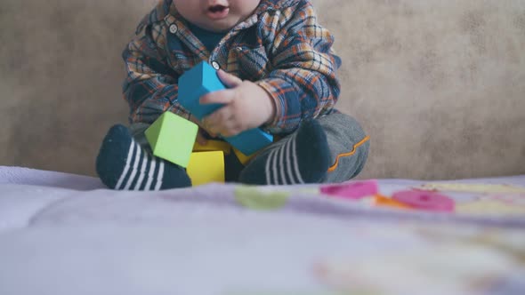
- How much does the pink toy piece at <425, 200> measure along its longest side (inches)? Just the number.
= 2.2
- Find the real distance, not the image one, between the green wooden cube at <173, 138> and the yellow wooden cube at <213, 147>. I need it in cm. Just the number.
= 14.6
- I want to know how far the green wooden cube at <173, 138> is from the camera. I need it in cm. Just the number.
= 73.7
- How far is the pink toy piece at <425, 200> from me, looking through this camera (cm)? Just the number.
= 56.5
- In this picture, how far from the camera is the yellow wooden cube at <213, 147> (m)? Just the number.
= 0.878
